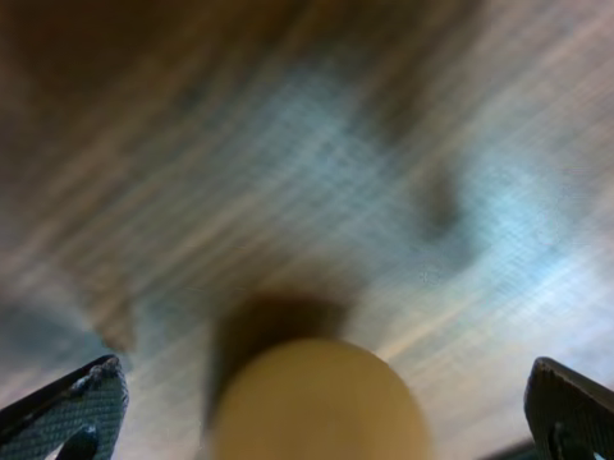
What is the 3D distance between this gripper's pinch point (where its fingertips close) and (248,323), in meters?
0.02

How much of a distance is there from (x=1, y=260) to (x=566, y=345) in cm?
17.3

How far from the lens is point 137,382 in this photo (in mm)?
111

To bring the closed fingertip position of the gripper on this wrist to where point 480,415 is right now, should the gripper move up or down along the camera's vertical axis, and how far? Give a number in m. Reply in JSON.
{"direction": "down", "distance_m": 0.053}

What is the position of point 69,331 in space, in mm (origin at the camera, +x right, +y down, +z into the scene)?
(-51, 22, 91)

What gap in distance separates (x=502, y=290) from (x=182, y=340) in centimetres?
8.6

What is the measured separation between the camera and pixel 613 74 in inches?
2.72

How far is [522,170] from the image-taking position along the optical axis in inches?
3.21

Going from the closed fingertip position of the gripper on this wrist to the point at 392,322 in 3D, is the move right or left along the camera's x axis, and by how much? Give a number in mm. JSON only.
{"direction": "right", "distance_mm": 20}

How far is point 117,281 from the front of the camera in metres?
0.08

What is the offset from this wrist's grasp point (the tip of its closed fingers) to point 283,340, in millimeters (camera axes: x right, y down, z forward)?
(-10, -5, 15)

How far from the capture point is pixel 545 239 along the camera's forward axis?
0.10 metres

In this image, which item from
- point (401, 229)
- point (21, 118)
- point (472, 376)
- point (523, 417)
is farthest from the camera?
point (523, 417)

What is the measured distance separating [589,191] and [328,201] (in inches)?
2.39

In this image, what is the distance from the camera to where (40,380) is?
102 mm

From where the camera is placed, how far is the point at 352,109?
6.5 centimetres

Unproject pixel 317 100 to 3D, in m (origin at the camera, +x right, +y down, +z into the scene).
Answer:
(0.002, -0.020, 0.063)

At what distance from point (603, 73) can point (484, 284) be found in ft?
0.19

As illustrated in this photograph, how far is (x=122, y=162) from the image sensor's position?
0.07 m

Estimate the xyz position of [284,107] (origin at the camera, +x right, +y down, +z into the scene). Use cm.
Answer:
(-0.3, -1.9, 6.3)

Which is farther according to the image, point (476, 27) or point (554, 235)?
point (554, 235)

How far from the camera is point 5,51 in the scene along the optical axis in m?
0.05

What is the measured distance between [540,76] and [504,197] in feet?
0.09

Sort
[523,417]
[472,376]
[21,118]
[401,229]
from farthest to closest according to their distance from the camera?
[523,417], [472,376], [401,229], [21,118]

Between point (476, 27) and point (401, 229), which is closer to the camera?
point (476, 27)

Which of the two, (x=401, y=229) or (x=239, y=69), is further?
(x=401, y=229)

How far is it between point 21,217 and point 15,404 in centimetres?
3.2
